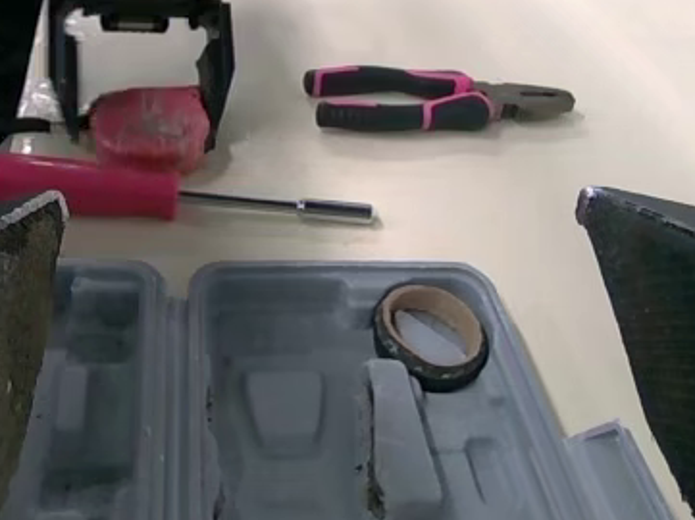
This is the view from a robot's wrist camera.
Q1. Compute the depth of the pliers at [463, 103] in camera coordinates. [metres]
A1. I'd estimate 0.405 m.

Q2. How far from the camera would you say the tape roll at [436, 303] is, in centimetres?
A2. The tape roll at [436, 303] sits about 28.9 cm away.

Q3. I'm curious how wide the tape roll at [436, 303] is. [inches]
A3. My estimate is 1.7 in.

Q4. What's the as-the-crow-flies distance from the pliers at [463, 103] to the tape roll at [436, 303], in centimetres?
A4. About 15.1 cm apart.

